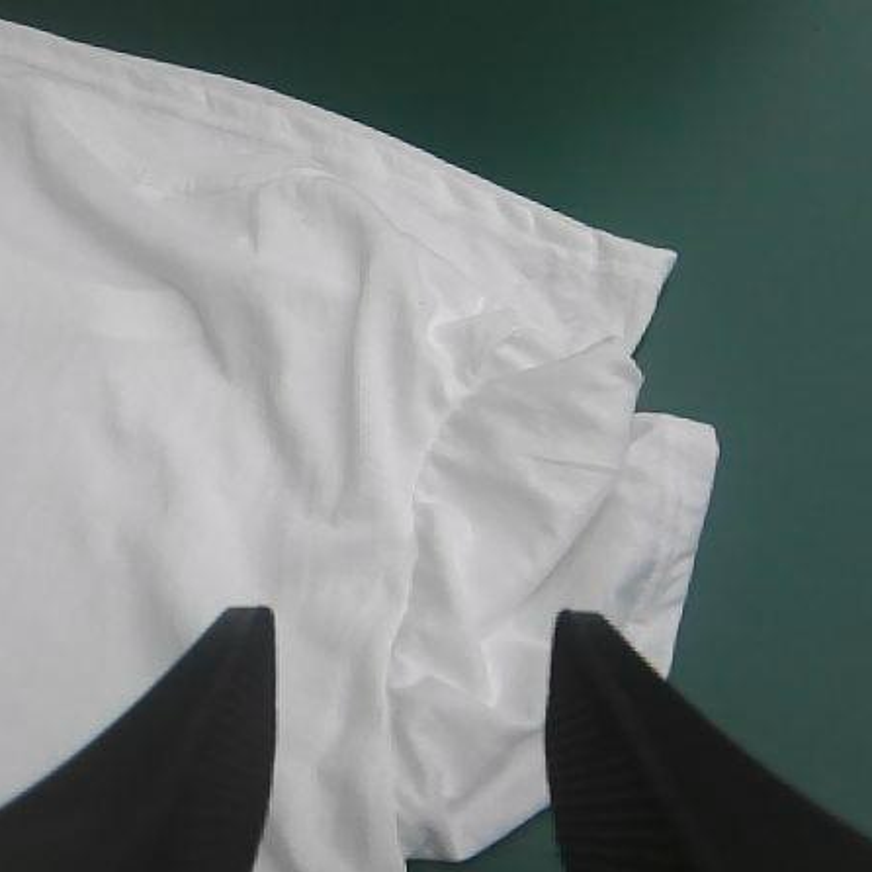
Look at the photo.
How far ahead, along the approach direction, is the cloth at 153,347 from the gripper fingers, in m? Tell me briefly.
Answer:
Still 0.279 metres.
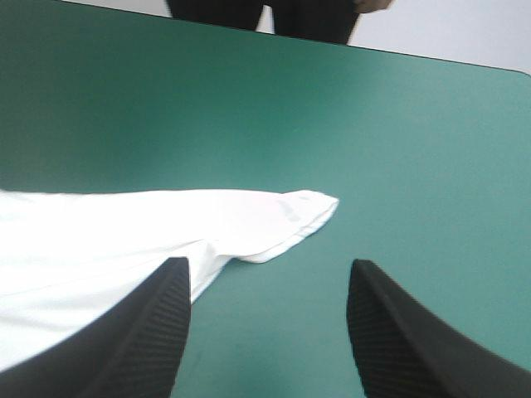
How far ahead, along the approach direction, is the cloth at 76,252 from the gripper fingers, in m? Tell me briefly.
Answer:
Still 0.256 metres.
